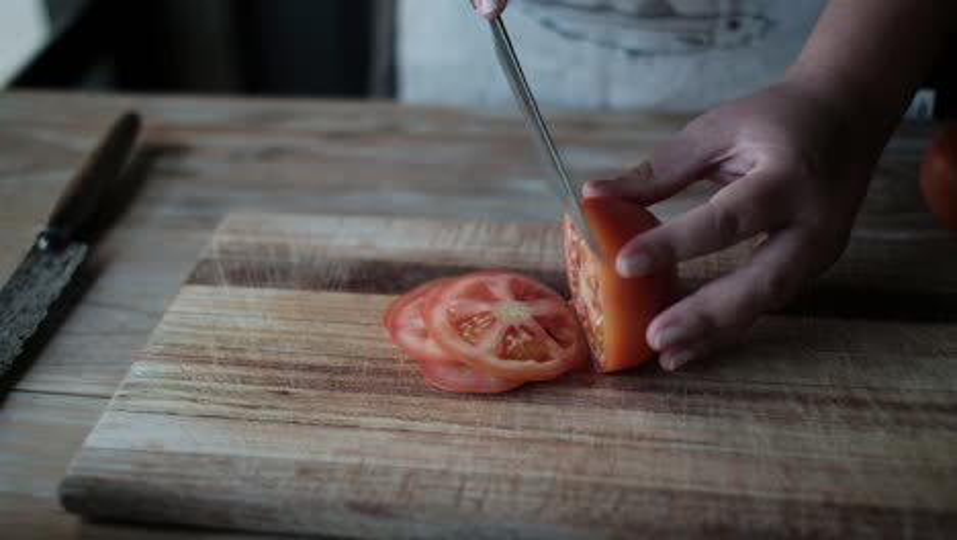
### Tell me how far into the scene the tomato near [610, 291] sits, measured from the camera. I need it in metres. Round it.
Looks like 0.69 metres.

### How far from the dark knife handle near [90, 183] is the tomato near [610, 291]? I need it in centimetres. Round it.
They're about 30 centimetres apart.

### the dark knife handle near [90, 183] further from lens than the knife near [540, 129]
Yes.

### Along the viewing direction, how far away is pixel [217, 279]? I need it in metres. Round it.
0.78 metres from the camera.

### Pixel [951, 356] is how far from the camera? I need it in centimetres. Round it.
About 72 centimetres from the camera.

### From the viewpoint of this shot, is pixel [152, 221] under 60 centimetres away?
No.

